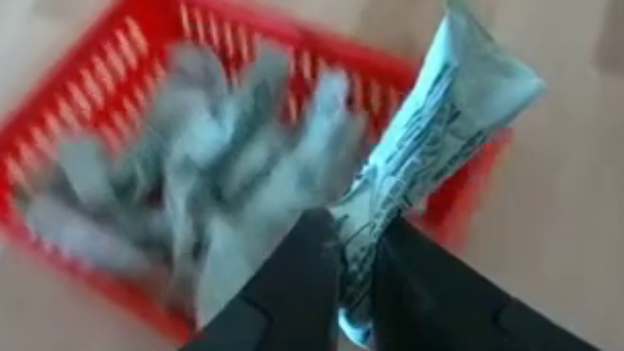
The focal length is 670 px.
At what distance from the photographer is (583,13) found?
11.55 inches

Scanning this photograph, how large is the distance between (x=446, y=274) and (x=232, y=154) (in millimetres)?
147

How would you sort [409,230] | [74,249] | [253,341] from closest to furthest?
[253,341] < [409,230] < [74,249]

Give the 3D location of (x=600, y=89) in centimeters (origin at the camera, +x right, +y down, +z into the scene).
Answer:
(11.8, -3.6, 27.4)

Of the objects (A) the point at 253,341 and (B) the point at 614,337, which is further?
(B) the point at 614,337

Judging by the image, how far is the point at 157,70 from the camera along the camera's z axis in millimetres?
272

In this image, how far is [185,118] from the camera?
242mm

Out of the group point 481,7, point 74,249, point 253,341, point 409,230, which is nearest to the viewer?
point 253,341

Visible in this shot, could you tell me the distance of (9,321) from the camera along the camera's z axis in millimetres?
249

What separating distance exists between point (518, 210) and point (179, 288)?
0.417 ft

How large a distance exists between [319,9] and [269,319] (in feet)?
0.839

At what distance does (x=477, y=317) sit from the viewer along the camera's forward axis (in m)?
0.072

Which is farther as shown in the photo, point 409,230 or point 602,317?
point 602,317

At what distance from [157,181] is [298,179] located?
2.11 inches

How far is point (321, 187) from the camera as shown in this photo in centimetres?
21.2

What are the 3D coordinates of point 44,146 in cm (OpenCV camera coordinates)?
(-9.7, -1.0, 23.7)

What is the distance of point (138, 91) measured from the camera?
26.8 cm

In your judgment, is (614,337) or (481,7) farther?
(481,7)

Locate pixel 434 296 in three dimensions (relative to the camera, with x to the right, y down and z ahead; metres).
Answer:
(0.014, 0.013, 0.076)

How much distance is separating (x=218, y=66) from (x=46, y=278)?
10.5cm

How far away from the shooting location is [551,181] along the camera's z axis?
0.256 meters

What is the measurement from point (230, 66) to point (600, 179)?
14.9 cm

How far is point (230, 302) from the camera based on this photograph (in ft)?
0.244
